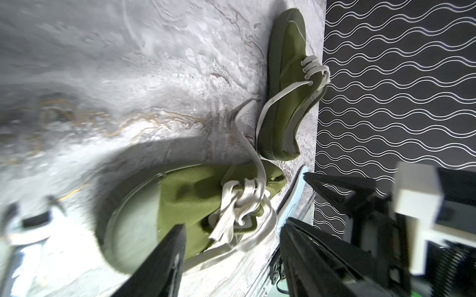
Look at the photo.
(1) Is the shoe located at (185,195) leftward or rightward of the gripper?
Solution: The answer is left.
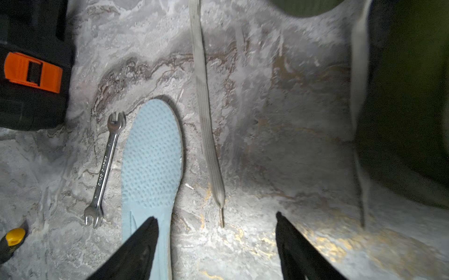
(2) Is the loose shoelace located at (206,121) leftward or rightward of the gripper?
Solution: The answer is left.
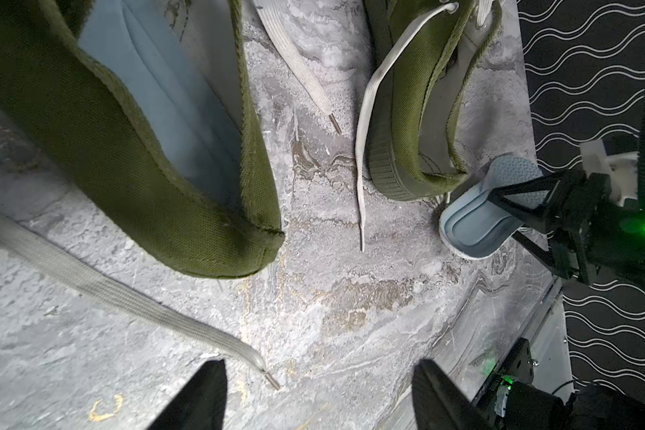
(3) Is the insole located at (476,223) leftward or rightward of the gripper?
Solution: The answer is right.
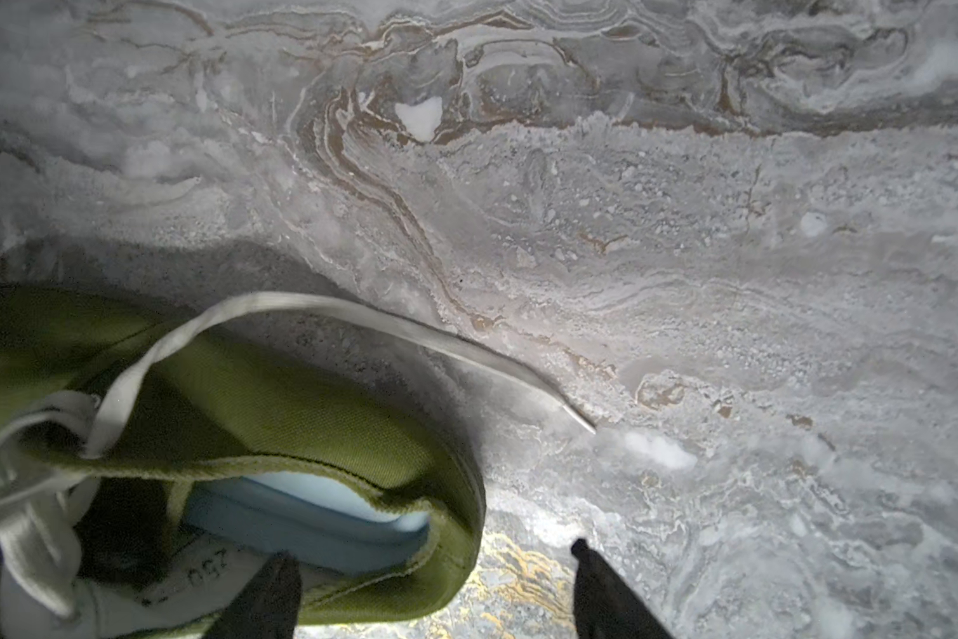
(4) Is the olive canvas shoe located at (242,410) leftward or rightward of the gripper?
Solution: The answer is left.
